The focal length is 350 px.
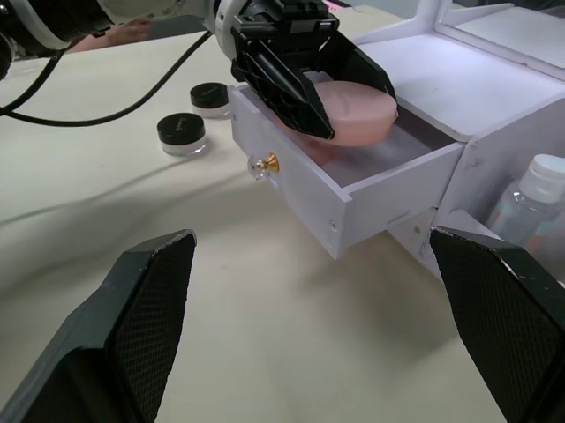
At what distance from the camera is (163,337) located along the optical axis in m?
0.07

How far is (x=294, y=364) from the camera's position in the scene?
224 millimetres

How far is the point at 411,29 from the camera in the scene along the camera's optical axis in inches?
12.70

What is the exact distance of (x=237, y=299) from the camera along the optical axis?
10.11 inches

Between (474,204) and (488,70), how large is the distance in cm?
11.1

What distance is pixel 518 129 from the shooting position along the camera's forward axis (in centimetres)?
20.8

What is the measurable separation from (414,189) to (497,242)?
0.416ft

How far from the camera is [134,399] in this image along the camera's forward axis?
62 mm

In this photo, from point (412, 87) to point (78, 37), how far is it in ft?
0.79

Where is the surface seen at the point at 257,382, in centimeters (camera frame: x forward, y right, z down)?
(21.4, -1.5, 11.0)

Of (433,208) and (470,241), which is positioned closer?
(470,241)

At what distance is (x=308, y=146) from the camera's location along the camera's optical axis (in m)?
0.23

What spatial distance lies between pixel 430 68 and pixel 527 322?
0.25 metres

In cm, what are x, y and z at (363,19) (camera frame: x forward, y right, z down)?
(75.8, 17.8, -41.0)

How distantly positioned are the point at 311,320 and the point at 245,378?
0.06 m

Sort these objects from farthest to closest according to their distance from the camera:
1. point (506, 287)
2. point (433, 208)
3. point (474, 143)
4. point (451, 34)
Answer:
point (451, 34) > point (433, 208) > point (474, 143) > point (506, 287)

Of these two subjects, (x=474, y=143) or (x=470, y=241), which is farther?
(x=474, y=143)

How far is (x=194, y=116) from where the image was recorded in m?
0.40

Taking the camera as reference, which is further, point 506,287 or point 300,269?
point 300,269

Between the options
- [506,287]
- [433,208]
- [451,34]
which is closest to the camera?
[506,287]

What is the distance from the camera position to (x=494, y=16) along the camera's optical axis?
35.3cm

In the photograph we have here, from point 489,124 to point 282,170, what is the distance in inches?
5.09

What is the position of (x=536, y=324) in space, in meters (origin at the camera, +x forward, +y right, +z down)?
(0.061, 0.046, 0.021)
